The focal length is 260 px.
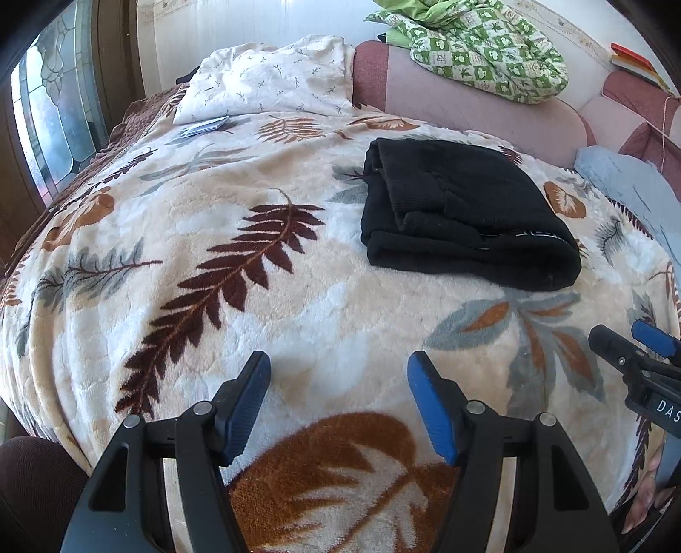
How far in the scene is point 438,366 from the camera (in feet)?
0.42

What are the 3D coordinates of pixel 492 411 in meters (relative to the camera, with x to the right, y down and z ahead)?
(0.050, 0.041, 0.068)

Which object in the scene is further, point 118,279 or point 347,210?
point 347,210

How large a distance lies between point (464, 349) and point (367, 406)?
0.07 metres

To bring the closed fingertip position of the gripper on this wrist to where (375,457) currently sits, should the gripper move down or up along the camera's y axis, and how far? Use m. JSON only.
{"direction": "down", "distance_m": 0.043}

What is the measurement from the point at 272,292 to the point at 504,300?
6.27 inches

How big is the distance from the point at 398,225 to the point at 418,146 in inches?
4.46

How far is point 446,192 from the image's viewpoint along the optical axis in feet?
0.54

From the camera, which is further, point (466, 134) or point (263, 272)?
point (466, 134)

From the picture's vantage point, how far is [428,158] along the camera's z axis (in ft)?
0.68

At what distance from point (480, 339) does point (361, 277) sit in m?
0.09

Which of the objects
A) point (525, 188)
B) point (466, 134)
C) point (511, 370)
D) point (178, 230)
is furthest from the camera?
point (466, 134)

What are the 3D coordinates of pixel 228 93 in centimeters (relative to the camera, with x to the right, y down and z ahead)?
(-22.9, -39.6, 39.4)

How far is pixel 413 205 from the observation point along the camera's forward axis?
166 millimetres

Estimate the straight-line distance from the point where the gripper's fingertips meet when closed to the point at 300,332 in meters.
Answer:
0.03

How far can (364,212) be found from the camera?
190 millimetres

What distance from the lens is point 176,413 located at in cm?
10.1

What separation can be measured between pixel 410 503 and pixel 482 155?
0.30m

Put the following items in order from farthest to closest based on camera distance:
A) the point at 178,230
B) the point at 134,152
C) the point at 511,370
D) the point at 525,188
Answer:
the point at 134,152 → the point at 525,188 → the point at 178,230 → the point at 511,370

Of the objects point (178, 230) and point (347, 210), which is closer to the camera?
point (178, 230)

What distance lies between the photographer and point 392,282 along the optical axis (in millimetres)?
166

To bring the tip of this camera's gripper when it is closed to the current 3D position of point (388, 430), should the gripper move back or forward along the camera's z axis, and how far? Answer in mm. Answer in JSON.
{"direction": "back", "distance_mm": 23}

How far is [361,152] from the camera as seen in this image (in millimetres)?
318

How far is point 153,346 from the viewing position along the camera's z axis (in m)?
0.12

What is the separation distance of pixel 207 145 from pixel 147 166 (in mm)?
101

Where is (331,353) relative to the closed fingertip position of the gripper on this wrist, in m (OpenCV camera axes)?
(-0.004, 0.000, 0.002)

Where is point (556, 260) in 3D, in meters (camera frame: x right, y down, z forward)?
(0.174, -0.021, 0.157)
